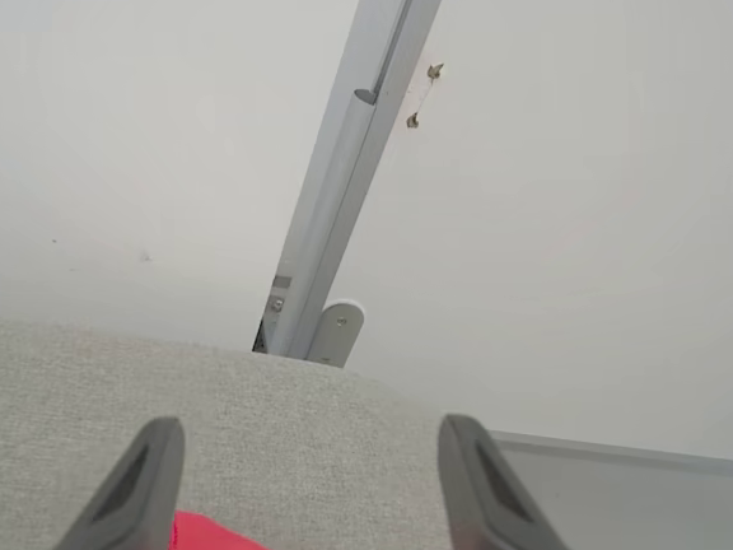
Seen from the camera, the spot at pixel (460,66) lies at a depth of 55cm.
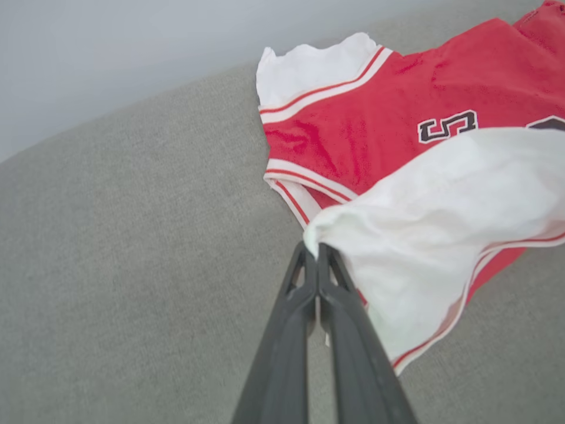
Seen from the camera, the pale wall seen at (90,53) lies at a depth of 39cm.
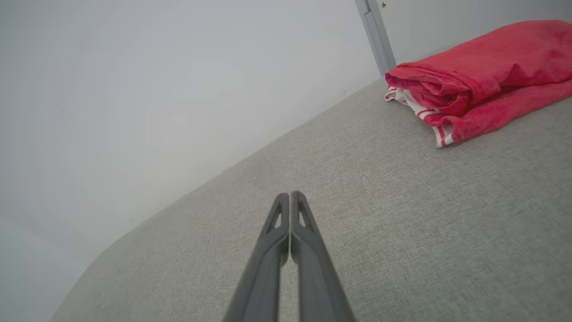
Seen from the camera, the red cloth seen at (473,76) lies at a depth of 19cm.
